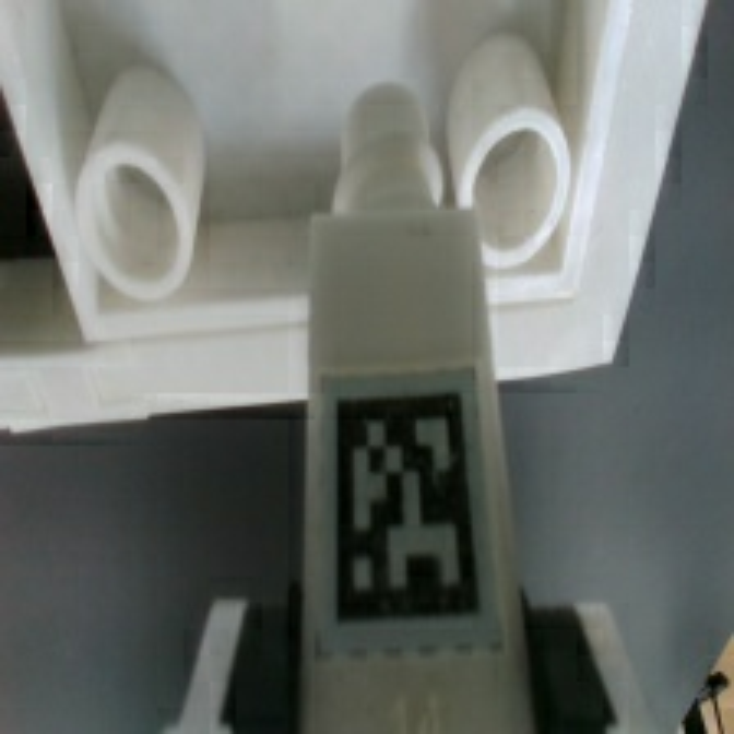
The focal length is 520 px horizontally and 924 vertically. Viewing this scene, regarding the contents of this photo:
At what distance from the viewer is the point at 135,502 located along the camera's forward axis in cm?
26.0

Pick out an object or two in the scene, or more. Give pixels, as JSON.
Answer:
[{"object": "leg", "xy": [401, 394]}]

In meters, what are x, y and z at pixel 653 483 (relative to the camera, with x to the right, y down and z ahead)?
(0.150, 0.037, 0.278)

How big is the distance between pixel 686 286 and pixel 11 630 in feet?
1.210

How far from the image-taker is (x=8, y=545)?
0.878 ft

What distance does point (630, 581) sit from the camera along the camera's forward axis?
0.319 meters

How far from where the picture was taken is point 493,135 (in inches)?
6.04

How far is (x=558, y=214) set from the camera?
0.163m

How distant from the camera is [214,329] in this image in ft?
0.587

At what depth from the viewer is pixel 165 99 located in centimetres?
16.4

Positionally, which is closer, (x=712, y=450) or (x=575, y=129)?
(x=575, y=129)

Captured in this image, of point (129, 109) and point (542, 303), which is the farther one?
point (542, 303)

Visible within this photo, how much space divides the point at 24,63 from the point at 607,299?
18.4cm

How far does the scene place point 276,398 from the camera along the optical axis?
18.9 cm

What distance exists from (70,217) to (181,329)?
3.8cm

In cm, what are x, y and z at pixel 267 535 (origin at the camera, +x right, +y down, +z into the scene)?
(-5.7, 5.3, 27.9)

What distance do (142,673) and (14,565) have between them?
88 mm

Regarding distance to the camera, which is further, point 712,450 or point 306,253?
point 712,450
